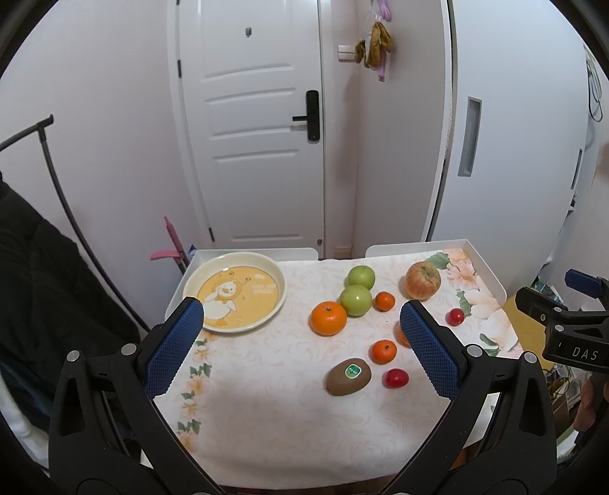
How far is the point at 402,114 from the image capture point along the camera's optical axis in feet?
1.92

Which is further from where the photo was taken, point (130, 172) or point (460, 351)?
point (130, 172)

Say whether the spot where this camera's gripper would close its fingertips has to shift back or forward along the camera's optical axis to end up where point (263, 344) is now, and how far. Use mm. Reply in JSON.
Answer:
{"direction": "forward", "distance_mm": 206}

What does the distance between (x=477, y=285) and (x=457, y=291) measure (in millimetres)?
60

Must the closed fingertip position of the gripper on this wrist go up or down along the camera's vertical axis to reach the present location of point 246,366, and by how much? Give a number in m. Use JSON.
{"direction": "down", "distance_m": 0.165}

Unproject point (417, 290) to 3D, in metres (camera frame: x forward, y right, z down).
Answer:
(0.364, 0.199, 0.100)

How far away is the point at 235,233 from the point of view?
4.868 ft

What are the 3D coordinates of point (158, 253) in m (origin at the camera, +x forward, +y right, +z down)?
(0.599, -0.429, 0.059)

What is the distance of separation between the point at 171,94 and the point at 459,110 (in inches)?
50.43

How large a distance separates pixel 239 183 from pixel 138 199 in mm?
608

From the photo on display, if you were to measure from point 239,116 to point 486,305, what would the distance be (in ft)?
4.12

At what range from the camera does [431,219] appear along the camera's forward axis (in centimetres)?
54.1

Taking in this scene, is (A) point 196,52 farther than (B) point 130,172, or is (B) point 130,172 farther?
(A) point 196,52

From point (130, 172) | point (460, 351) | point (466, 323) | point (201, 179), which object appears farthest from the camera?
point (201, 179)

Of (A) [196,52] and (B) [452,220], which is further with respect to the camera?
(A) [196,52]

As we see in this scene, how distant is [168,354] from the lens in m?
0.07

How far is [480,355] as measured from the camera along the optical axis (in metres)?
0.06

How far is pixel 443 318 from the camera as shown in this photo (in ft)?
1.14

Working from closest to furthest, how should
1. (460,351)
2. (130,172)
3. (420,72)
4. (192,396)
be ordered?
(460,351) < (192,396) < (420,72) < (130,172)

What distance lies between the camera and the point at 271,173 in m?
1.26

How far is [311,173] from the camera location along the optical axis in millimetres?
1261

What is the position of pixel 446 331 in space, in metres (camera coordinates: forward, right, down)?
(0.074, 0.057, 0.039)

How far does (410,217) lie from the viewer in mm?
624

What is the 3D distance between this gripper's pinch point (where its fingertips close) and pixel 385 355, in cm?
23.8

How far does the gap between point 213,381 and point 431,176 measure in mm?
598

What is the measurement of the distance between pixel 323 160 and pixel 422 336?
4.003 ft

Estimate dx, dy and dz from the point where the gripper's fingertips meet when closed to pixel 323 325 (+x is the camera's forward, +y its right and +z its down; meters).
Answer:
(0.200, 0.031, 0.104)
